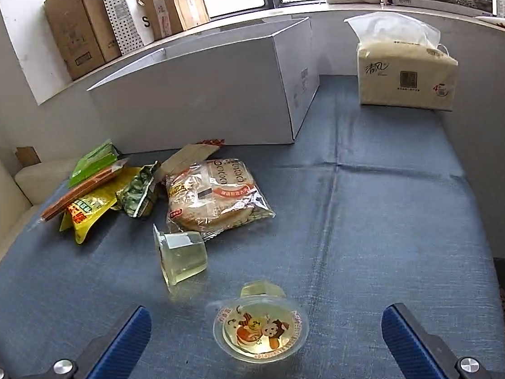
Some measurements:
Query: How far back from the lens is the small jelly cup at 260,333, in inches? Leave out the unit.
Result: 5.2
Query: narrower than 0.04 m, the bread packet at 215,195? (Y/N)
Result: N
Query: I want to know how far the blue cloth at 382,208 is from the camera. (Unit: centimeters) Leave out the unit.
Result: 20.0
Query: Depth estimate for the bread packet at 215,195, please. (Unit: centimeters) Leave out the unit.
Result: 22.0
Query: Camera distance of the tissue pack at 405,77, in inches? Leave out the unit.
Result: 11.0
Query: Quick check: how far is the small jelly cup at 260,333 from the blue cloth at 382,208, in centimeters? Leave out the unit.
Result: 13.3
